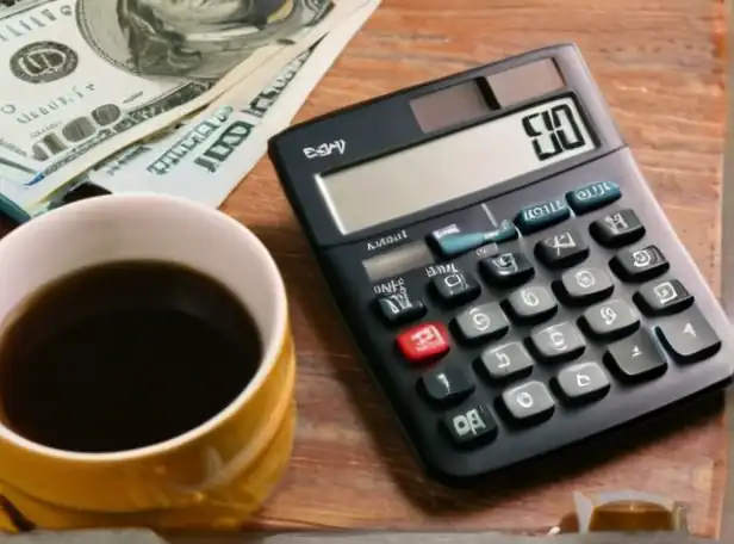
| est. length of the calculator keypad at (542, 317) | 3 in |
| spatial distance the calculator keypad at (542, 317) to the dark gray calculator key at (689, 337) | 2 in |
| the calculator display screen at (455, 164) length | 3 in |
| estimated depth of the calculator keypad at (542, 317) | 20 in |
